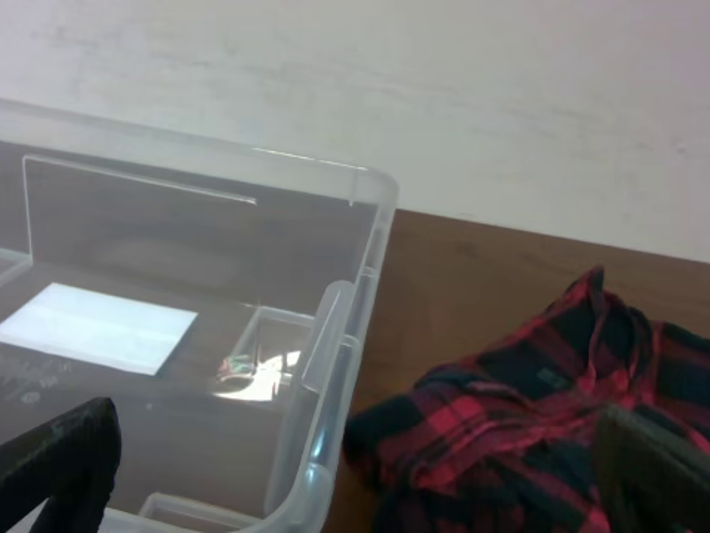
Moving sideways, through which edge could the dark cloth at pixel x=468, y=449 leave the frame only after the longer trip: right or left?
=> left
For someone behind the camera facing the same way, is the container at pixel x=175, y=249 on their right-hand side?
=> no
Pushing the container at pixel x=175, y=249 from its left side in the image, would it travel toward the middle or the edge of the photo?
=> the middle
